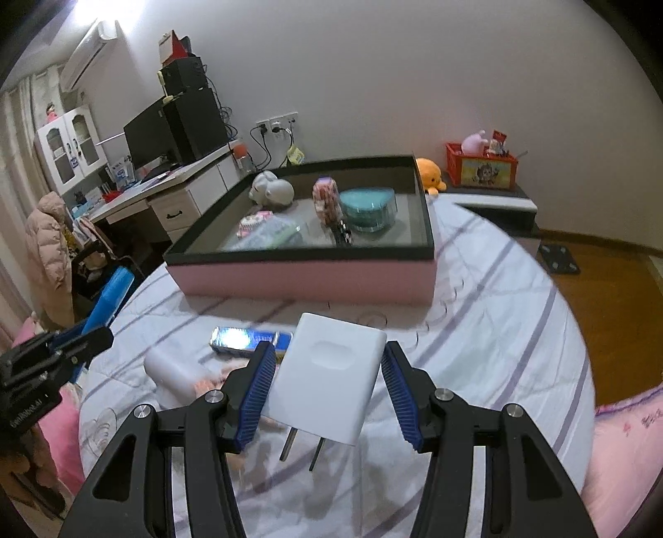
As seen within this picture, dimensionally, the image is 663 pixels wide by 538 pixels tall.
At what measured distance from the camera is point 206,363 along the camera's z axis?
0.671 feet

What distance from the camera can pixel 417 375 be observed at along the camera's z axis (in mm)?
87

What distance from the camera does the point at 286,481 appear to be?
0.406ft

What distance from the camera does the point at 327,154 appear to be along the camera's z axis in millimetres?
1252

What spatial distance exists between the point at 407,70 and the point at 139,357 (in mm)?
1372

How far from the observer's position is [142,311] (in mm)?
278

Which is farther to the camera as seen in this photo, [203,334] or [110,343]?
[203,334]

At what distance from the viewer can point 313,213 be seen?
356mm

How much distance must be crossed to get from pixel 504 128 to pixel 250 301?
1414 millimetres

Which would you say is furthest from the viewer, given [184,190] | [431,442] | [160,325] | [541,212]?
[541,212]

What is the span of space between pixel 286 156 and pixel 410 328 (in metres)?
1.355

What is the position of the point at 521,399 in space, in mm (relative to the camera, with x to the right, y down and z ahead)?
(133, 79, 123)

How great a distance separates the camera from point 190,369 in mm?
154

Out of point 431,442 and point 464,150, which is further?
point 464,150

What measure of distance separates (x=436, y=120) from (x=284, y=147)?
2.662 ft

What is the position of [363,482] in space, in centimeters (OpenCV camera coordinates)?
(2.2, 11.8, 11.7)

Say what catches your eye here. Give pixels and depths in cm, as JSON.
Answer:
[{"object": "patterned jar", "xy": [326, 201], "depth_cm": 29.7}, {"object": "white plug charger", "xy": [327, 373], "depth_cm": 9.4}, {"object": "teal tin", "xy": [369, 209], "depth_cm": 27.0}, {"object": "red crate", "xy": [481, 166], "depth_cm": 89.2}, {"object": "white cylinder", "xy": [174, 375], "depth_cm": 14.7}, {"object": "shiny blue packet", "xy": [245, 342], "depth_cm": 20.1}]

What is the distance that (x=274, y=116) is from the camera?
1.140 m
